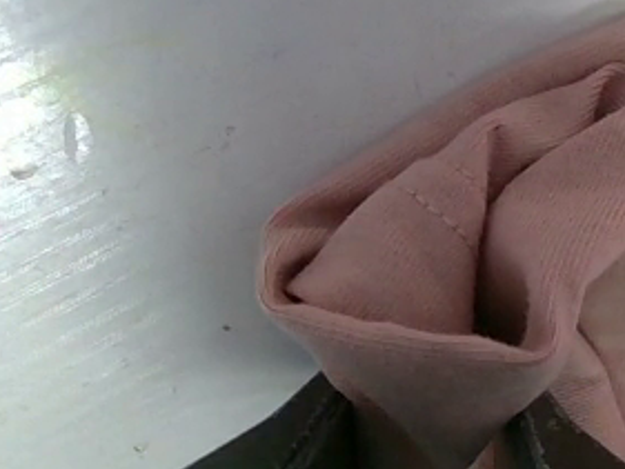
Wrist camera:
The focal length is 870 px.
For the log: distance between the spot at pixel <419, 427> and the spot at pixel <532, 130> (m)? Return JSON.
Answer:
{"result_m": 0.048}
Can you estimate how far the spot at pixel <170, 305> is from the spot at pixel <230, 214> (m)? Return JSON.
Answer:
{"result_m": 0.019}
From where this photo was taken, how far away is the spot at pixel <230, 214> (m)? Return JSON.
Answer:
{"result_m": 0.131}
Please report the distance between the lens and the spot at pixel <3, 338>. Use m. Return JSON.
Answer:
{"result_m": 0.137}
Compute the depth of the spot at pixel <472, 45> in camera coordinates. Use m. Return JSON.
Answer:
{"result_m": 0.120}
